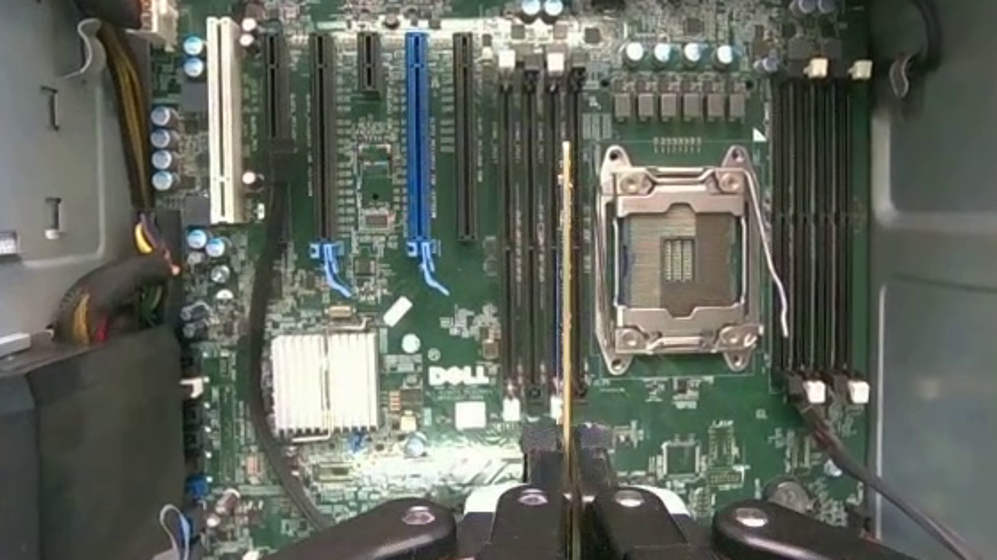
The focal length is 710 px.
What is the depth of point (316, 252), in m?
0.298
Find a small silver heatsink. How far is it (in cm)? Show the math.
Location: (327, 382)
Edges: (271, 381), (378, 377)
Apparent size = √((378 - 271)² + (381 - 377)²) = 107 px
Actual size ≈ 4.6 cm
Depth = focal length × actual size / apparent size = 710 × 4.6 / 107 = 30.5 cm
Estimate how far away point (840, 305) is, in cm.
32.1
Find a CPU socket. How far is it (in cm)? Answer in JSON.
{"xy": [680, 257], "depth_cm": 31.8}
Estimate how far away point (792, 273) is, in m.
0.322
